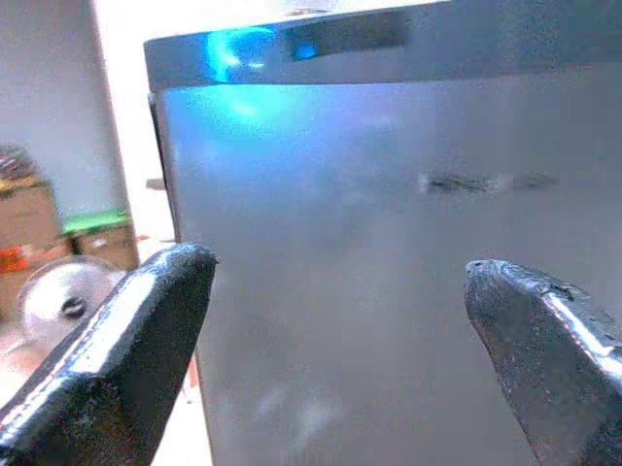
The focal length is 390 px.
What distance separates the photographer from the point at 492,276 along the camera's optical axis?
3.60 inches

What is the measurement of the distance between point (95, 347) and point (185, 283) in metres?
0.03

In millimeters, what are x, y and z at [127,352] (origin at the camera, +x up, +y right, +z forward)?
(-20, -29, 62)

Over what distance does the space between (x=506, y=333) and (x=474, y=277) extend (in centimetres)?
1.9

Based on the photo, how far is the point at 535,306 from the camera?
0.238 ft

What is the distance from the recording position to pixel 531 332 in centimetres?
7.4

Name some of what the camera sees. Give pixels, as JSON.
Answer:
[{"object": "blue light", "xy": [239, 48]}]

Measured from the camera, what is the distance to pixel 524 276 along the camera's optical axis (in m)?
0.08

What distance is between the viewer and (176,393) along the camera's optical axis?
78 millimetres

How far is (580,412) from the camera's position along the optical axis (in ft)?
0.21

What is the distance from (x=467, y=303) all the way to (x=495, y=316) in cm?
1.7

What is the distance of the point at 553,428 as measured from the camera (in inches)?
2.78

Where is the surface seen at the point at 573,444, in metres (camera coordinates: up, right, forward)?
(-0.036, 0.044, 0.066)

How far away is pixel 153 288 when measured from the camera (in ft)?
0.24
